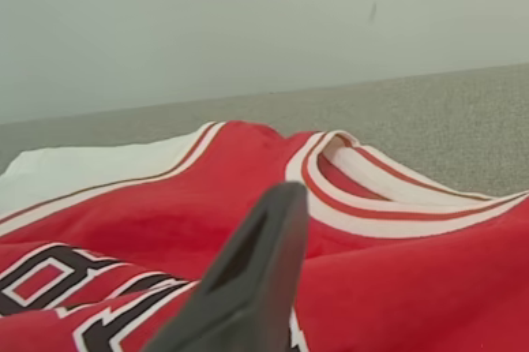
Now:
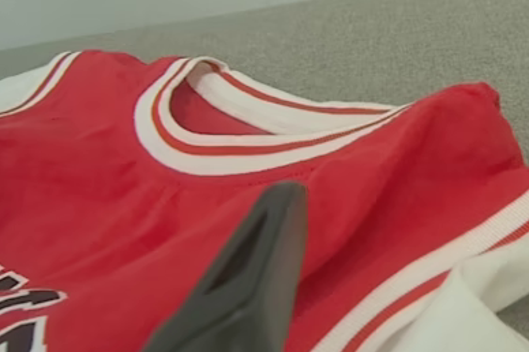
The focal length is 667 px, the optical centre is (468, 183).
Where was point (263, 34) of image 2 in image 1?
[390, 111]
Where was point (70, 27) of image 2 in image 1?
[191, 85]
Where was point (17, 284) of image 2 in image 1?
hidden
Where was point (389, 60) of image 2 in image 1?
[515, 146]
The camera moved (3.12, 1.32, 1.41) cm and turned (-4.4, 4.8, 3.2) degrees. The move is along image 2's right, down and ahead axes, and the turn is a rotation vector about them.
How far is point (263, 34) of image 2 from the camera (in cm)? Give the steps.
Same point in image 1: (390, 111)
Lens distortion: small
With the camera's turn undone = (390, 111) rotated by (4.4, -4.8, -3.2) degrees = (326, 63)
Shift in x = 326 - 263 = 63 px
Pixels from centre = 326 - 468 = -142 px
Depth = (focal length · move right - pixels from centre · move ahead) / shift = (667 · 3.12 - (-142) · 1.41) / 63 = (2081.04 - (-200.22)) / 63 = 2281.26 / 63 = 36.2 cm
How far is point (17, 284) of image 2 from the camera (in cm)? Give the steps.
Same point in image 1: hidden, so can't triangulate
Estimated depth ≈ 19.9 cm
